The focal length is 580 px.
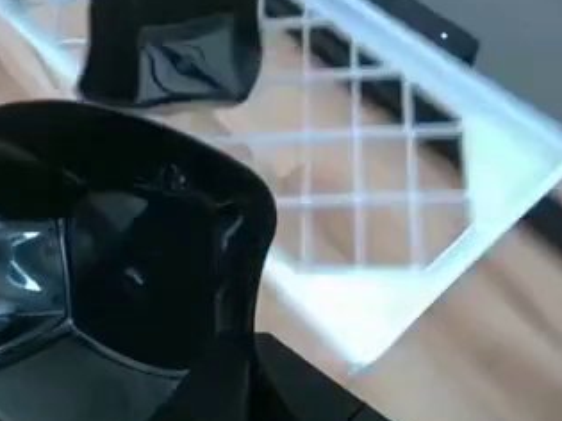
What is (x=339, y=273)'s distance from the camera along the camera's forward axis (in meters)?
0.28

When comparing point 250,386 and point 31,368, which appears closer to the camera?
point 250,386

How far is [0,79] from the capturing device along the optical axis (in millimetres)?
541

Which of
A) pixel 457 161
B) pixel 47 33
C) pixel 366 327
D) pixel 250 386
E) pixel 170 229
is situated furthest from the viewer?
pixel 47 33

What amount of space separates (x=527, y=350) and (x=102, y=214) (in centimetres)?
34.8

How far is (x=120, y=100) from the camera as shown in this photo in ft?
0.94

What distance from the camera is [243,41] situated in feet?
0.98

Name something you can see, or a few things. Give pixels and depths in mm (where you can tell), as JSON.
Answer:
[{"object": "white wire rack", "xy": [404, 182]}, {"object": "wavy-edged square plate", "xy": [95, 280], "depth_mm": 123}]

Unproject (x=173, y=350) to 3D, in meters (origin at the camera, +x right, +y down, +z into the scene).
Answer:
(-0.023, 0.029, 0.118)

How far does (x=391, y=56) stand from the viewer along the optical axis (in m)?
0.32

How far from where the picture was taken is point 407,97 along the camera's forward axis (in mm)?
318

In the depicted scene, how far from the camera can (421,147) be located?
0.31 m

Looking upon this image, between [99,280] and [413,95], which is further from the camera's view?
[413,95]

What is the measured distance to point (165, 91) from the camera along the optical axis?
0.975ft

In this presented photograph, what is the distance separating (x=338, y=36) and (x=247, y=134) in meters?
0.07

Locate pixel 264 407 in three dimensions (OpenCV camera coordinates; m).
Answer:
(-0.002, 0.028, 0.082)

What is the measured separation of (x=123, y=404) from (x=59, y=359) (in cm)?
1.8

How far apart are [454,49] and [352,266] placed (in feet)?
2.41
